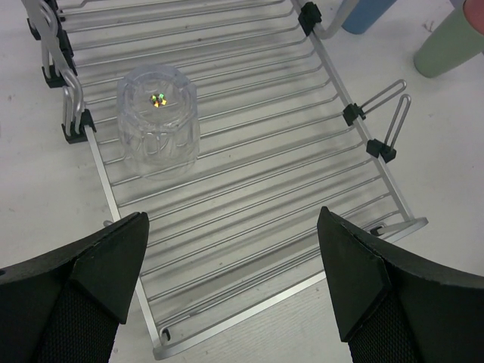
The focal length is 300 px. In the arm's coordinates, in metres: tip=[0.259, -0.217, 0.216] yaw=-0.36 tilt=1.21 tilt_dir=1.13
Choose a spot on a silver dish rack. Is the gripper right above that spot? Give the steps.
Silver dish rack: at (232, 249)
Where the gripper would land: (197, 266)
Gap right in the picture: about 0.040 m
Gap up in the picture: about 0.021 m
Picture right, in the arm's axes = (cos(yaw), sin(yaw)) = (cos(-0.36), sin(-0.36)) = (0.936, -0.352)
Picture up, in the arm's axes = (-sin(yaw), cos(yaw)) = (0.352, 0.936)
Move = gap right * picture right + gap up * picture up = 0.040 * (0.936, -0.352) + 0.021 * (0.352, 0.936) = (0.045, 0.006) m
Goal = tip + move = (0.259, -0.217) + (0.045, 0.006) = (0.304, -0.211) m
Distance to move = sqrt(0.045^2 + 0.006^2) = 0.045 m
Lined up (within 0.02 m)? 0.045 >= 0.02, so no
